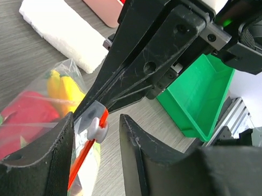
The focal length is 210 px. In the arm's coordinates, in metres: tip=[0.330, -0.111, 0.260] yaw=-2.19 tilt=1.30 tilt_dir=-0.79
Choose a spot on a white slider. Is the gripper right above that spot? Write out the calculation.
White slider: pixel (98, 127)
Where the gripper would land: (21, 148)
Error right in the picture ≈ 0.005 m
Error up in the picture ≈ -0.007 m, ignoring height (the point only appears above the landing spot because of the viewpoint)
Picture right, in the arm's axes = (cos(yaw), sin(yaw)) = (cos(-2.19), sin(-2.19)) = (-0.580, -0.814)
Picture up, in the arm's axes = (-sin(yaw), cos(yaw)) = (0.814, -0.580)
Move = error right × picture right + error up × picture up = 0.005 × (-0.580, -0.814) + (-0.007) × (0.814, -0.580) = (-0.009, 0.000) m
Goal = tip + move = (0.330, -0.111) + (-0.009, 0.000) = (0.321, -0.111) m
Length of the move = √((-0.009)² + 0.000²) = 0.009 m
Lined up (within 0.02 m)? 0.009 < 0.02, so yes
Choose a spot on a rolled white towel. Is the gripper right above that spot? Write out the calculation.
Rolled white towel: pixel (62, 26)
Where the gripper would land: (21, 148)
Error right in the picture ≈ 0.033 m
Error up in the picture ≈ 0.217 m
Picture right, in the arm's axes = (cos(yaw), sin(yaw)) = (cos(-2.19), sin(-2.19)) = (-0.580, -0.814)
Picture up, in the arm's axes = (-sin(yaw), cos(yaw)) = (0.814, -0.580)
Move = error right × picture right + error up × picture up = 0.033 × (-0.580, -0.814) + 0.217 × (0.814, -0.580) = (0.157, -0.153) m
Goal = tip + move = (0.330, -0.111) + (0.157, -0.153) = (0.487, -0.264) m
Length of the move = √(0.157² + (-0.153)²) = 0.219 m
Lined up (within 0.02 m)? 0.219 ≥ 0.02, so no
